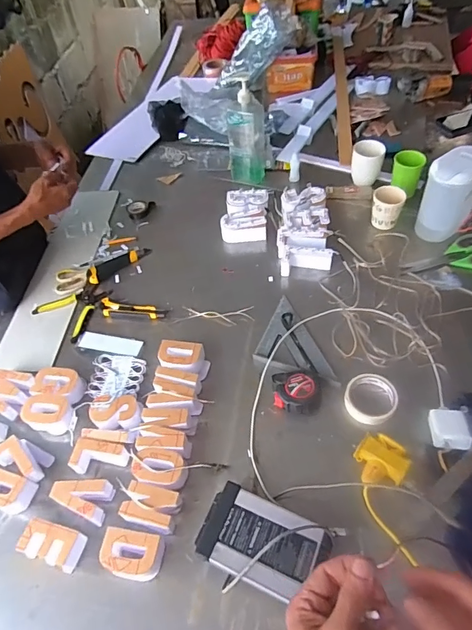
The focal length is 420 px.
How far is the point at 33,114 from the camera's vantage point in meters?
2.243

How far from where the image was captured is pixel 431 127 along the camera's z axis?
60.03 inches

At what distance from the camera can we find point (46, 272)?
3.513 ft

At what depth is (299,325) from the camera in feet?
2.928

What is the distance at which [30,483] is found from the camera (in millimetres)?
723

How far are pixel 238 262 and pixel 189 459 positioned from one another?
0.478 m

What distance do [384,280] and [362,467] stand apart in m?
0.443

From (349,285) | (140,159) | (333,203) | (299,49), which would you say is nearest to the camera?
(349,285)

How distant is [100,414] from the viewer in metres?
0.767

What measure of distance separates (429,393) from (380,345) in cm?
13.1

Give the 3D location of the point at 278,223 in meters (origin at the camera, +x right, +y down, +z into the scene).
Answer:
(0.109, -0.234, 1.082)

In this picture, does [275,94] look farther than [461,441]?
Yes

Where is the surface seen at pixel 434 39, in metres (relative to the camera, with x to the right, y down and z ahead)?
(0.850, -1.179, 1.810)

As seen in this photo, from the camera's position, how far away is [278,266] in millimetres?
1005

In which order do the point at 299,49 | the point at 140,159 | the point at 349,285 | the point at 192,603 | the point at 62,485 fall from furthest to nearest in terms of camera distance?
1. the point at 299,49
2. the point at 140,159
3. the point at 349,285
4. the point at 62,485
5. the point at 192,603

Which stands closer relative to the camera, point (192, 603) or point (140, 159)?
point (192, 603)

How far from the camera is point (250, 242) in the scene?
1.043 metres

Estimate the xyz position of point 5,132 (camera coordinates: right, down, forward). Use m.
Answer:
(-1.087, -0.857, 1.989)

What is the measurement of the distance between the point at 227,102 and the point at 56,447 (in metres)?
1.192

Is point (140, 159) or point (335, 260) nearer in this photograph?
point (335, 260)

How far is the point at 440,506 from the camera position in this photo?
0.639 meters

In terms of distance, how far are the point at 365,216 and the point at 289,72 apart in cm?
77.0

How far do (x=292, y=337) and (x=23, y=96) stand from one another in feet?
6.882
